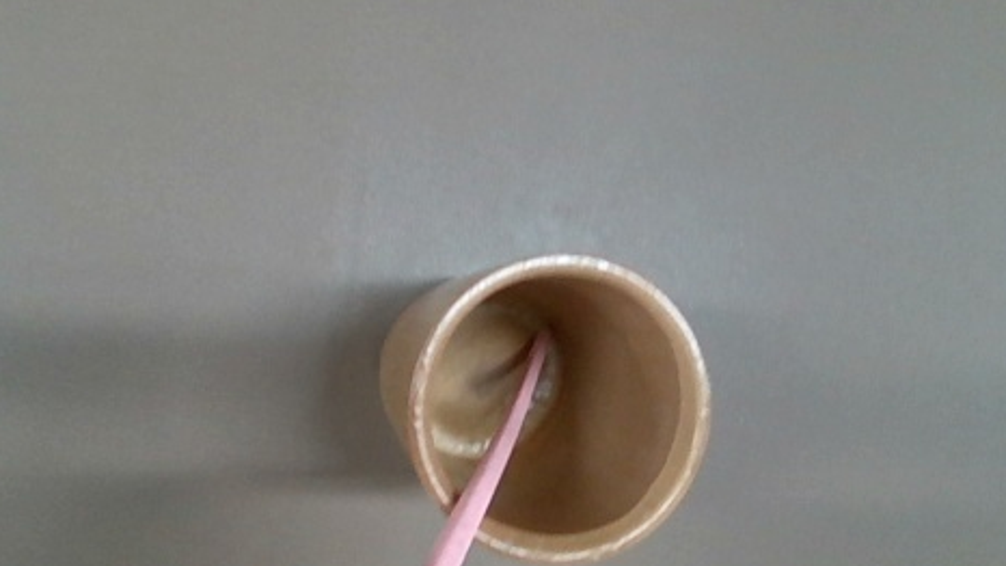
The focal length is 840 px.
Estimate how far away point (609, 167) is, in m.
0.343
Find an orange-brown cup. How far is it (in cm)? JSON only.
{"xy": [620, 450], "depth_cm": 25.1}
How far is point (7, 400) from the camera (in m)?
0.315
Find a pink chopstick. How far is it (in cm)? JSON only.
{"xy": [473, 510], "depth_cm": 18.9}
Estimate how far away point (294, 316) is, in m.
0.328
